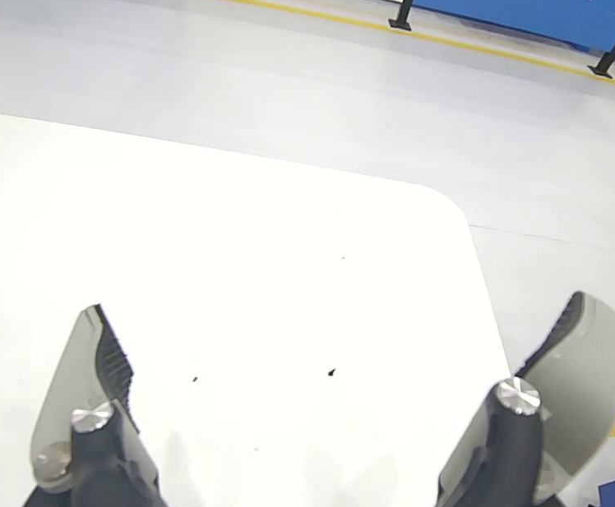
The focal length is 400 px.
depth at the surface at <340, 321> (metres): 0.303
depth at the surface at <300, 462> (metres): 0.228
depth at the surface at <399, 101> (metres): 1.958
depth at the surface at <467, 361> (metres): 0.293
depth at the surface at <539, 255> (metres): 1.375
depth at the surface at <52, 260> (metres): 0.302
